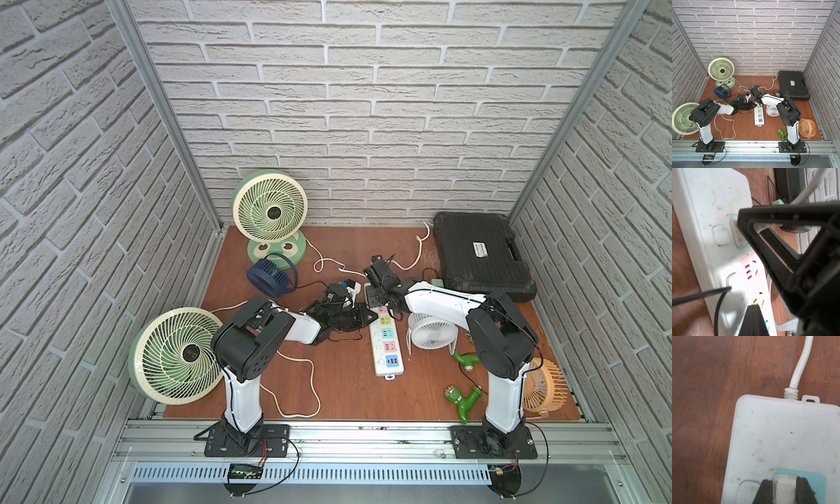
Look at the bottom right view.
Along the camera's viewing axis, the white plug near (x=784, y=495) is 8.5 cm out.
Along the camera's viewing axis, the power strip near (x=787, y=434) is 10.9 cm out.
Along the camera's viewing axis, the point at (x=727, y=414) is 15.1 cm out.
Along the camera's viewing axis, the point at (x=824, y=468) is 10.3 cm out.
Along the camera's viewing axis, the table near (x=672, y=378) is 16.0 cm out.
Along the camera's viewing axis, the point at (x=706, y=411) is 15.4 cm out.
